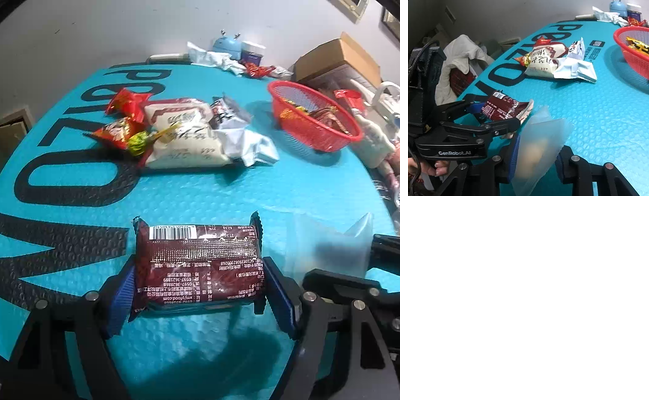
how far away is the spot at pixel [467, 21] from the spot at pixel [610, 155]
Report lengths in centimeters.
Around 186.2 centimetres.
The spot at pixel [537, 109] vs the spot at pixel [610, 155]: is the first one nearer the camera? Return a boolean.
False
what is distance of the spot at pixel [457, 146] to the camera
Report lengths in centimeters.
Around 8.1 centimetres.
Which is closer to where the photo was taken from, the spot at pixel [467, 21] or the spot at pixel [459, 89]?
The spot at pixel [459, 89].
distance camera the spot at pixel [497, 175]
Report lengths in centimeters.
Around 6.1 centimetres.
depth of the spot at pixel [562, 193]
Report lengths in centimeters.
Around 9.0 centimetres.
Estimate how far the spot at pixel [459, 89] lies from the spot at pixel [537, 109] in the physical scene. Report lengths in centimeters.
Around 81.9 centimetres.
